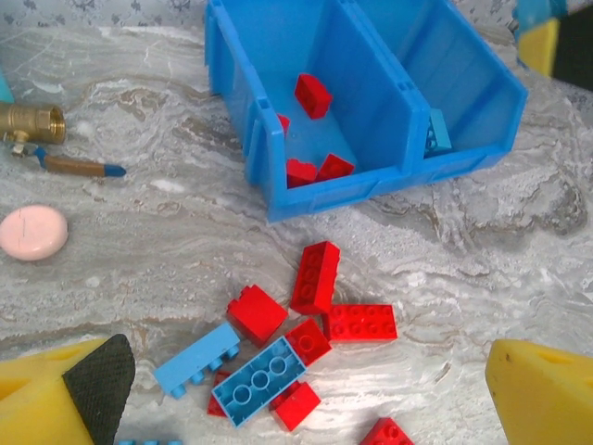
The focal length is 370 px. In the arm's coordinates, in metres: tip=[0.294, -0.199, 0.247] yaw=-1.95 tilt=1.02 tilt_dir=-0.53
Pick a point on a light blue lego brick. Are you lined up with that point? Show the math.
Light blue lego brick: pixel (262, 379)
Spot straight below the gripper: (240, 415)
Error right in the picture ≈ 0.014 m
Error up in the picture ≈ 0.024 m
Picture right, in the arm's axes = (cos(yaw), sin(yaw)) = (cos(-1.95), sin(-1.95)) = (-0.370, -0.929)
Picture up, in the arm's axes = (-sin(yaw), cos(yaw)) = (0.929, -0.370)
Move = error right × picture right + error up × picture up = 0.014 × (-0.370, -0.929) + 0.024 × (0.929, -0.370) = (0.017, -0.022) m
Goal = tip + move = (0.294, -0.199) + (0.017, -0.022) = (0.311, -0.221) m
Distance to move = √(0.017² + (-0.022)²) = 0.028 m
Lined up (within 0.02 m)? 0.028 ≥ 0.02, so no
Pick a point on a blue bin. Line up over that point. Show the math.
Blue bin: pixel (392, 60)
Spot straight below the gripper: (240, 415)
Error right in the picture ≈ 0.116 m
Error up in the picture ≈ 0.314 m
Picture right, in the arm's axes = (cos(yaw), sin(yaw)) = (cos(-1.95), sin(-1.95)) = (-0.370, -0.929)
Picture up, in the arm's axes = (-sin(yaw), cos(yaw)) = (0.929, -0.370)
Move = error right × picture right + error up × picture up = 0.116 × (-0.370, -0.929) + 0.314 × (0.929, -0.370) = (0.249, -0.224) m
Goal = tip + move = (0.294, -0.199) + (0.249, -0.224) = (0.543, -0.423) m
Distance to move = √(0.249² + (-0.224)²) = 0.335 m
Already lined up (within 0.02 m)? 0.335 ≥ 0.02, so no
